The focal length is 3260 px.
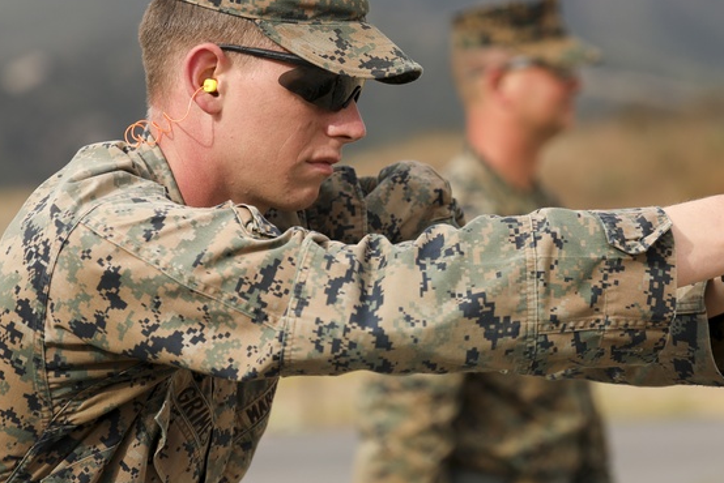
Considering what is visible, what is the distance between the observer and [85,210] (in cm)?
505

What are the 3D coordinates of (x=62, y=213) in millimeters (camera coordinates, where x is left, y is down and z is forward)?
(466, -44, 5080)

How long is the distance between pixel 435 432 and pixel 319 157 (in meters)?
4.41

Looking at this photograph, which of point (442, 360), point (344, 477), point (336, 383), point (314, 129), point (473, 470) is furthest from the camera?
point (336, 383)

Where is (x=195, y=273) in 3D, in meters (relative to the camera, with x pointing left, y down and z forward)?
(0.25, 0.05, 4.81)

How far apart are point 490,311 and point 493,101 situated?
668 cm

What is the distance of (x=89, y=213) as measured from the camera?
16.5 feet

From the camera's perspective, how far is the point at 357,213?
6358mm

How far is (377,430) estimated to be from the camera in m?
10.1

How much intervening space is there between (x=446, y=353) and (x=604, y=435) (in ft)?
21.3

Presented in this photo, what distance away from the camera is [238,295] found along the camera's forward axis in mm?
4785

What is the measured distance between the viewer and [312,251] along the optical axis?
482 cm

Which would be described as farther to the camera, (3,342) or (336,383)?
(336,383)

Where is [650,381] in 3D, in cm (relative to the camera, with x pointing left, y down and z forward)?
(-50, 25, 570)

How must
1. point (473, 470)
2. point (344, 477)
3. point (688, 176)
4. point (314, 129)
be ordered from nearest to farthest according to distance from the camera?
point (314, 129)
point (473, 470)
point (344, 477)
point (688, 176)

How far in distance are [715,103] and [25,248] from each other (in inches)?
2789

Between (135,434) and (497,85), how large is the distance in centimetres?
609

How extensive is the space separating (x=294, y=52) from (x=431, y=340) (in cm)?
84

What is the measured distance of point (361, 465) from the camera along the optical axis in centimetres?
1026

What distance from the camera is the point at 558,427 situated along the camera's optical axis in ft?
33.8

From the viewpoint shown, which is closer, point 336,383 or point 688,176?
point 336,383

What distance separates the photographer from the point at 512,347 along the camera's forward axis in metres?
4.74

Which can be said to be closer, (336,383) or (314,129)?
(314,129)
